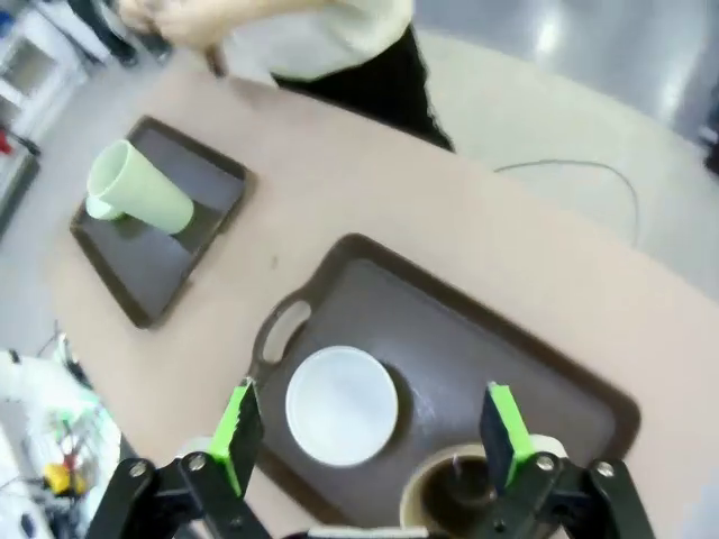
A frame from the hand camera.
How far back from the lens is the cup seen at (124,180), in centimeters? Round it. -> 44 centimeters from the camera.
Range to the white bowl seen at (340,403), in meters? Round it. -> That's 0.42 meters.
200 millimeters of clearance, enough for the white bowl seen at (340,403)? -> yep
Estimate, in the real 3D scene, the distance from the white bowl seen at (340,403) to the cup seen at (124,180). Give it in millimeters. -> Around 379 millimeters.
